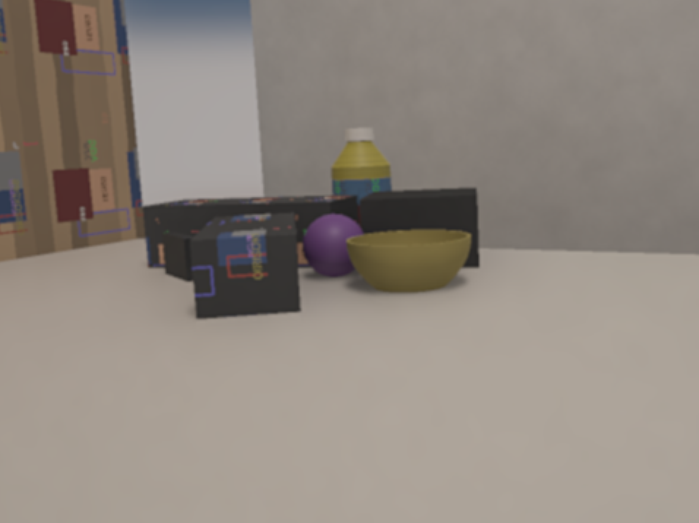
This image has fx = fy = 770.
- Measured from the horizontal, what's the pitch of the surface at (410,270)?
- 62°
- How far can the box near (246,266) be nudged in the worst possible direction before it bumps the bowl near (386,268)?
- 39 mm
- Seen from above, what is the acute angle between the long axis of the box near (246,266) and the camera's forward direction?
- 4°
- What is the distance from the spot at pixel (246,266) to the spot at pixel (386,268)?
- 105 mm
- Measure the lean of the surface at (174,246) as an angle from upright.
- 0°
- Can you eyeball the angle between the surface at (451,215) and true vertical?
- 0°
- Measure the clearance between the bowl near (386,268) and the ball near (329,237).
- 11 mm
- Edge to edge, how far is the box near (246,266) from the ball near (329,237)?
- 5 mm
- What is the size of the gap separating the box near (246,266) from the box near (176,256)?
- 17 mm
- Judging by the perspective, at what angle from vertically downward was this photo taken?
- 81°
